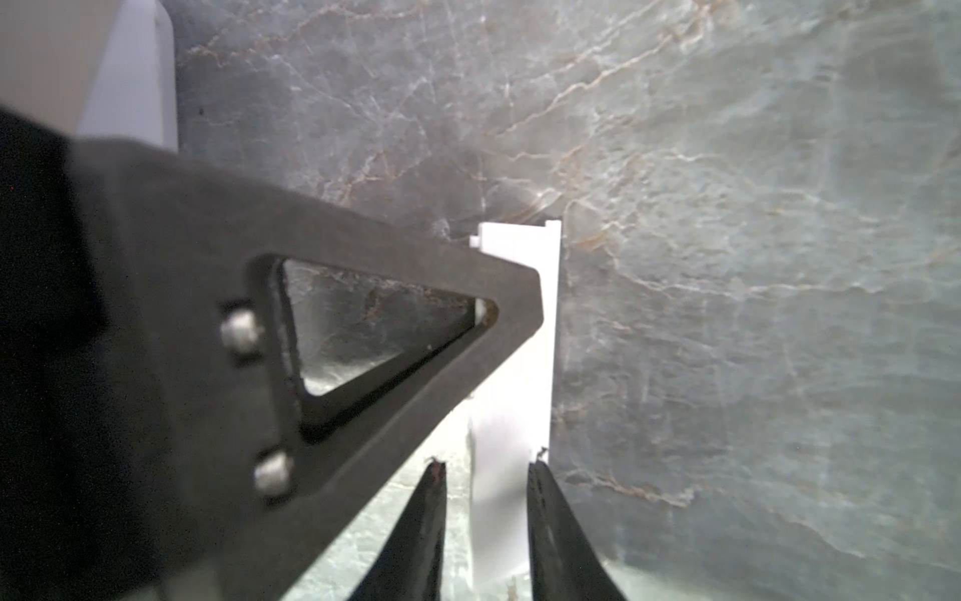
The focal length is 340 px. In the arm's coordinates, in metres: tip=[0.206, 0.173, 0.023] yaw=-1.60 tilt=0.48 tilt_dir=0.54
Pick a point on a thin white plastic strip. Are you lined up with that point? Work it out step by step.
Thin white plastic strip: pixel (514, 416)
Where the gripper would land: (484, 484)
Error right in the picture ~ 0.008 m
Error up in the picture ~ 0.018 m
Picture right, in the arm's axes = (cos(yaw), sin(yaw)) = (cos(-1.60), sin(-1.60)) = (-0.029, -1.000)
Picture up, in the arm's axes = (-sin(yaw), cos(yaw)) = (1.000, -0.029)
Move = error right * picture right + error up * picture up = 0.008 * (-0.029, -1.000) + 0.018 * (1.000, -0.029) = (0.018, -0.009) m
New position = tip + move = (0.206, 0.173) + (0.018, -0.009) = (0.224, 0.164) m
Distance to move = sqrt(0.018**2 + (-0.009)**2) = 0.02012 m
Lined up (within 0.02 m)? 0.02012 >= 0.02, so no
